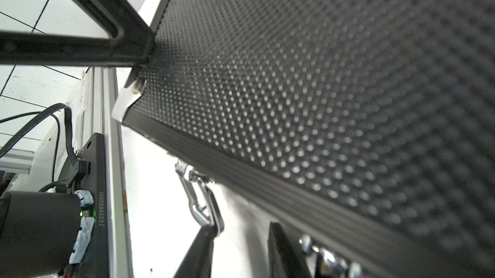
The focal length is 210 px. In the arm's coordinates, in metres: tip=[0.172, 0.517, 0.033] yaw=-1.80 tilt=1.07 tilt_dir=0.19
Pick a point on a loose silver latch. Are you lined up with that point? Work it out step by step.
Loose silver latch: at (197, 204)
Spot straight below the gripper: (261, 236)
Offset right in the picture ≈ -0.025 m
Offset up in the picture ≈ 0.014 m
Picture right, in the arm's axes = (cos(yaw), sin(yaw)) = (cos(-1.80), sin(-1.80)) = (-0.227, -0.974)
Picture up, in the arm's axes = (-sin(yaw), cos(yaw)) = (0.974, -0.227)
Move = offset right · picture right + offset up · picture up = -0.025 · (-0.227, -0.974) + 0.014 · (0.974, -0.227) = (0.019, 0.021) m
Goal = tip + move = (0.172, 0.517) + (0.019, 0.021) = (0.191, 0.538) m
Length of the move = √(0.019² + 0.021²) = 0.028 m
Lined up (within 0.02 m)? 0.028 ≥ 0.02, so no
